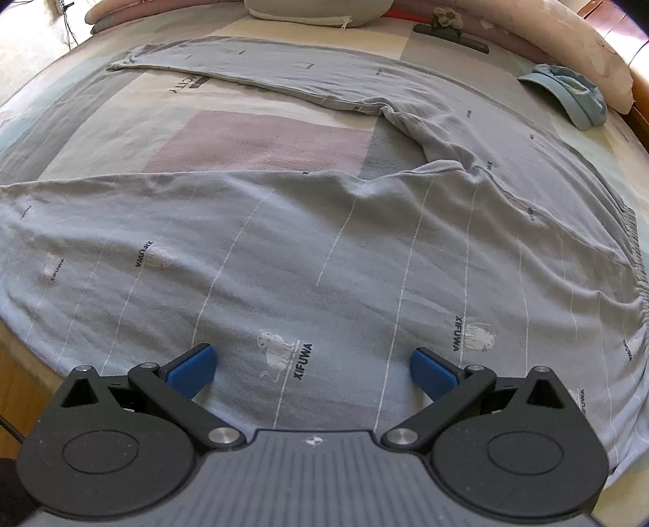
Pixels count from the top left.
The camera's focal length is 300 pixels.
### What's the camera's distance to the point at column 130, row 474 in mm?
~41 mm.

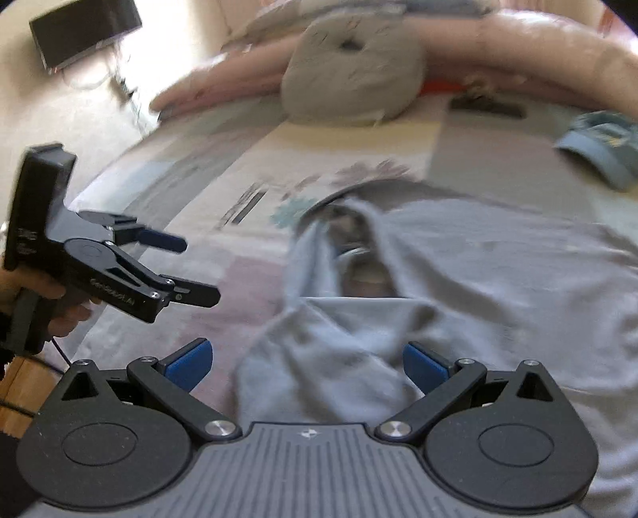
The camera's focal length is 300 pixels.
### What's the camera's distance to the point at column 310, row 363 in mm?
~169 mm.

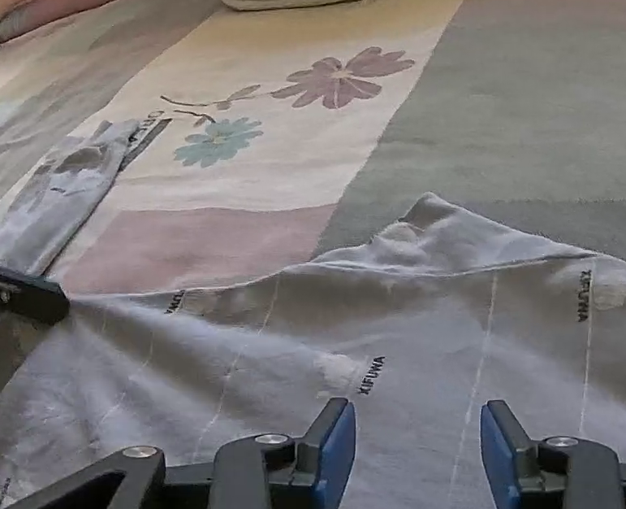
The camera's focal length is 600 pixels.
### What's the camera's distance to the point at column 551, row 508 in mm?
~83 mm.

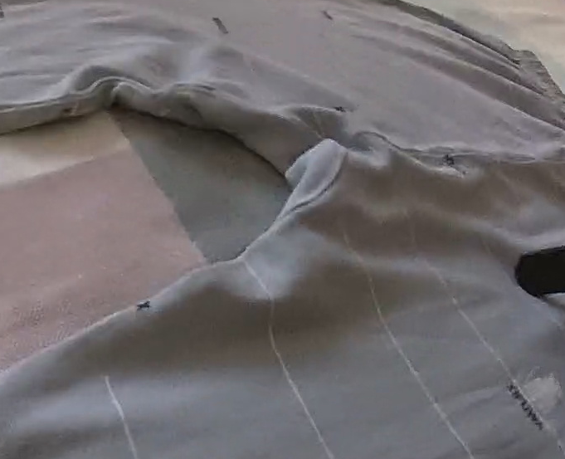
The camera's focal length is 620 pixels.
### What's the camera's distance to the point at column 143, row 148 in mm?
~245 mm.

